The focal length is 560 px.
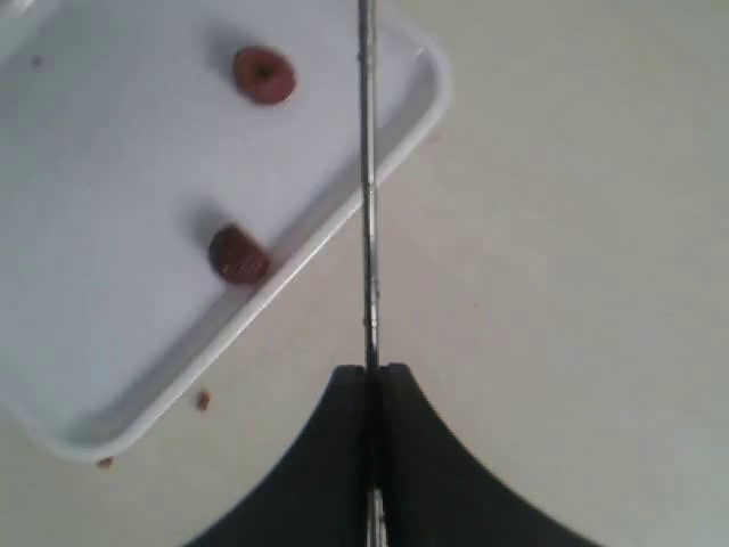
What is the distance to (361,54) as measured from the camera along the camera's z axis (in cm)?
27.0

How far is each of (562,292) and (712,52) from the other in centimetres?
13.8

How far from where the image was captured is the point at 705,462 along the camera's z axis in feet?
0.809

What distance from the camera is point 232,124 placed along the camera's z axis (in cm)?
26.7

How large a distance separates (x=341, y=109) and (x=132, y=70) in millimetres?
102

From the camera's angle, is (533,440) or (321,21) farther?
(321,21)

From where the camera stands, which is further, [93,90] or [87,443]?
[93,90]

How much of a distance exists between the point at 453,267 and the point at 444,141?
60 mm

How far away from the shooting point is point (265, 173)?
26.4cm

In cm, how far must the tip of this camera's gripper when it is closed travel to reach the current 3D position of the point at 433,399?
13.9

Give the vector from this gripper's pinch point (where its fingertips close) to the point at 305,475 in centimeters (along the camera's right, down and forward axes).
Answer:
(-0.9, -0.3, -4.3)

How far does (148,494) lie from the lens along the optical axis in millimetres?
250

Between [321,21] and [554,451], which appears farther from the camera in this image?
[321,21]

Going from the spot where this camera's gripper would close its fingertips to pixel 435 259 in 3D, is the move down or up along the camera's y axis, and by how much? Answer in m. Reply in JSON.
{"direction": "up", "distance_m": 0.030}

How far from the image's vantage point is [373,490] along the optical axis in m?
0.113

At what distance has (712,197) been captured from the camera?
261 millimetres

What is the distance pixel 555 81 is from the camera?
0.270 metres

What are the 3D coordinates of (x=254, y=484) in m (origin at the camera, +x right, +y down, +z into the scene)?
(-0.047, 0.104, 0.250)

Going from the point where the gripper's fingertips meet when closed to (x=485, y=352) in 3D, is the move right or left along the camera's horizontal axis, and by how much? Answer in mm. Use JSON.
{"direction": "right", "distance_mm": 54}

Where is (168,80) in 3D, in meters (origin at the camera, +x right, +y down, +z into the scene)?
(-0.093, -0.081, 0.271)

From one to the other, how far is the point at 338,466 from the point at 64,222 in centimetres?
23.2

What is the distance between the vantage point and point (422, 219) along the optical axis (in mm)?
262

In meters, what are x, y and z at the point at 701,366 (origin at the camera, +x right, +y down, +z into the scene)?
(0.150, 0.051, 0.252)

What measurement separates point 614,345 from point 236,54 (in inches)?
8.43

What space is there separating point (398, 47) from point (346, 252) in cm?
10.2
